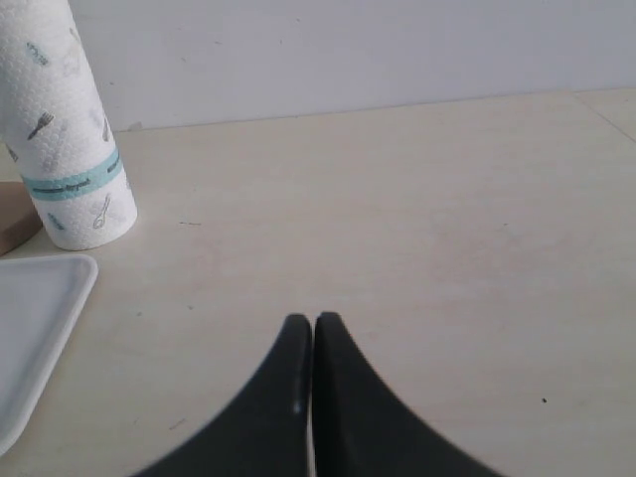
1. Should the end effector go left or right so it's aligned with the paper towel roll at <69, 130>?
Left
